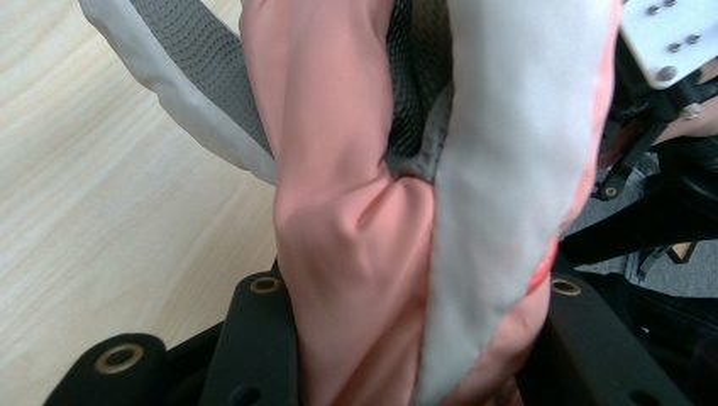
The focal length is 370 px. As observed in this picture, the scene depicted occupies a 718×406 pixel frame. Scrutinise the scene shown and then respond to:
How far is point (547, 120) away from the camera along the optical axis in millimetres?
50

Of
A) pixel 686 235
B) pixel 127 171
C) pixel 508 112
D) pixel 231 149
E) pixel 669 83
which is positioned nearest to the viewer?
pixel 508 112

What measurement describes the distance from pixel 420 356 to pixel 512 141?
0.037m

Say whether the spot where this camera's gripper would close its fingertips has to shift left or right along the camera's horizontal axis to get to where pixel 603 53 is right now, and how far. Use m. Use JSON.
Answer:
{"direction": "right", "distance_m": 0.024}

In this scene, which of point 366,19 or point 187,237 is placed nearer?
point 366,19

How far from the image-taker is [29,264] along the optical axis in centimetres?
18.2

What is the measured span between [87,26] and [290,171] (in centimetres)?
24.2

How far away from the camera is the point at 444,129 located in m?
0.062

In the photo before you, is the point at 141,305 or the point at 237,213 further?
the point at 237,213

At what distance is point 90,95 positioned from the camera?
8.34 inches

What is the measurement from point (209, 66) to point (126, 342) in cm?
5.8

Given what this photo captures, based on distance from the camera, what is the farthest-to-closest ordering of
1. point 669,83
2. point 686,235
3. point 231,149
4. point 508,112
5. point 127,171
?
point 686,235 → point 127,171 → point 669,83 → point 231,149 → point 508,112

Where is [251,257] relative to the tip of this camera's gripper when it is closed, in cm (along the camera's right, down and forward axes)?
(-7.4, 2.5, 10.5)

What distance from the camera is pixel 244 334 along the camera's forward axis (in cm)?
6.4

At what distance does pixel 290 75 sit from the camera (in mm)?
63

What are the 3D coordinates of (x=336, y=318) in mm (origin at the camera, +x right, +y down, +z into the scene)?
(-4, 20, 63)

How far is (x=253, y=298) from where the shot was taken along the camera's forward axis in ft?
0.243

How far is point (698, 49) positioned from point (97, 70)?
1.043 ft

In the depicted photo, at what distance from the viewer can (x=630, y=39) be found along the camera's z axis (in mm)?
182

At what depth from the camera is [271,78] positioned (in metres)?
0.069

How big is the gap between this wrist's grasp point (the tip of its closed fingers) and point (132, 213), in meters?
0.162

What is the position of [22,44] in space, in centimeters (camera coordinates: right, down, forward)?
(-19.0, -9.0, 20.6)

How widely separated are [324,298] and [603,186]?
23.4cm

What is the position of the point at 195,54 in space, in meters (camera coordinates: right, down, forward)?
(-0.036, -0.033, 0.081)

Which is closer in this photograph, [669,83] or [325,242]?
[325,242]

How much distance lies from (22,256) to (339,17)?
21.2cm

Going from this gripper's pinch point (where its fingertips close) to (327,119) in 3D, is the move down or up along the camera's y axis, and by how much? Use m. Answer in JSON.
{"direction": "up", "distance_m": 0.021}
